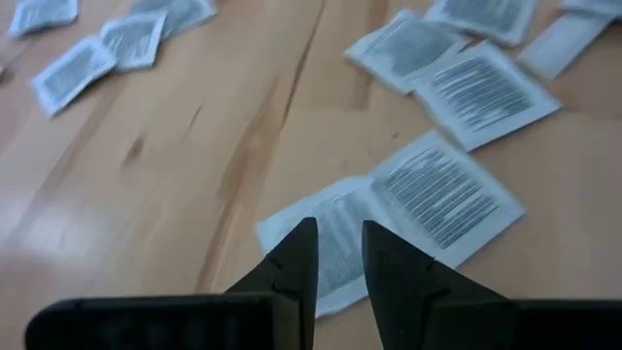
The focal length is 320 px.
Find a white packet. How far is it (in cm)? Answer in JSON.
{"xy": [87, 61], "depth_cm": 22.0}
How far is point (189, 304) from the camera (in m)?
0.035
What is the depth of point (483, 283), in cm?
12.3
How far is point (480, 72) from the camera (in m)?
0.170
